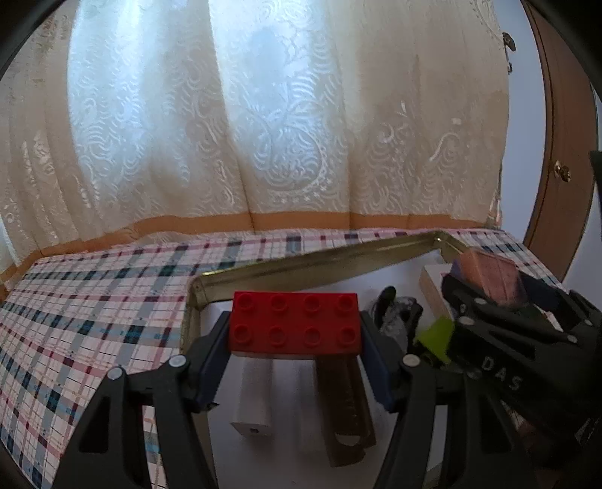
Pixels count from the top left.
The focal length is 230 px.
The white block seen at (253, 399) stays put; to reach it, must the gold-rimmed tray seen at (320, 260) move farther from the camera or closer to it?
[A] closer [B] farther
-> A
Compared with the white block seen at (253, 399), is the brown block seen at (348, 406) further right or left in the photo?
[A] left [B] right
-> B
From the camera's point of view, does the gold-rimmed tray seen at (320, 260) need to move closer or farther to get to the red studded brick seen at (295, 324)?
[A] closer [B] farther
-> A
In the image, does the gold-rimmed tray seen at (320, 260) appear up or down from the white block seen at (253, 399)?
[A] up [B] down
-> A
